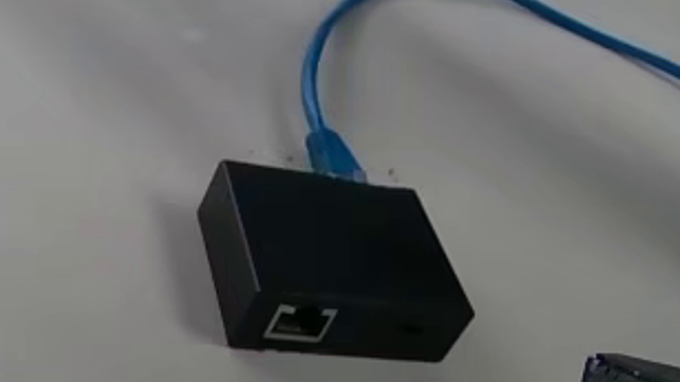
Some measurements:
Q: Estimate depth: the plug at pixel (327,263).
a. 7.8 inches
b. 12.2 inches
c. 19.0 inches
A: a.
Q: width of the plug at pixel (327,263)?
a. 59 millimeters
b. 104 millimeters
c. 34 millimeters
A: a.
